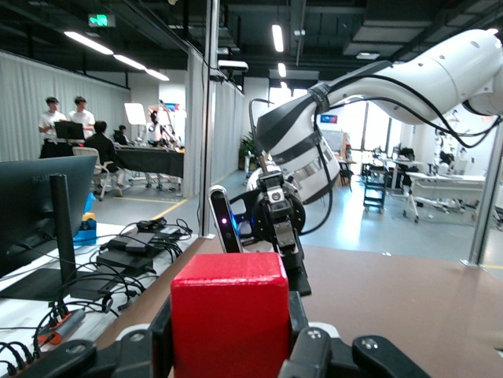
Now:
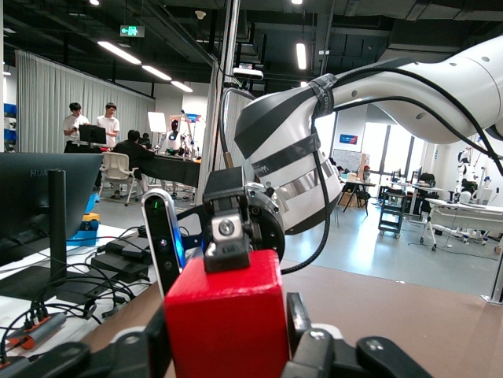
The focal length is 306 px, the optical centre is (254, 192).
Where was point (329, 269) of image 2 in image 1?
[322, 248]
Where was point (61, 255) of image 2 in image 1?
[70, 256]
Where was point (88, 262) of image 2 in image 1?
[93, 260]
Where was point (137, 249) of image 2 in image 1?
[140, 244]
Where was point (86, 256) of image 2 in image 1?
[89, 255]
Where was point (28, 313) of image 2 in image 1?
[52, 311]
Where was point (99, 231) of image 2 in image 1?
[98, 230]
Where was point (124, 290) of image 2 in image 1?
[134, 283]
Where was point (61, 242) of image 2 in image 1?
[69, 243]
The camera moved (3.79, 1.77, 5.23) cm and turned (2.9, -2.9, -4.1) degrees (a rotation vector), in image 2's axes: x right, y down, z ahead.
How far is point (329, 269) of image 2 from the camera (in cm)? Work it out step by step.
In image 1: (322, 248)
Lens distortion: small
Corrected for the turn = (322, 248) rotated by (-2.9, 2.9, 4.1) degrees = (334, 270)
Shift in x = 334 − 329 = 5 px, too small to triangulate
Estimated depth ≈ 130.7 cm
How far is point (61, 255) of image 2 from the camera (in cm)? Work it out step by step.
In image 1: (70, 256)
Lens distortion: small
Corrected for the turn = (70, 256) rotated by (-2.9, 2.9, 4.1) degrees = (84, 258)
Shift in x = 84 − 61 = 23 px
Pixels from centre = 84 − 254 = -170 px
Depth = (focal length × move right − pixels from centre × move ahead) / shift = (306 × 3.79 − (-170) × 5.23) / 23 = (1159.74 − (-889.1)) / 23 = 2048.84 / 23 = 89.1 cm
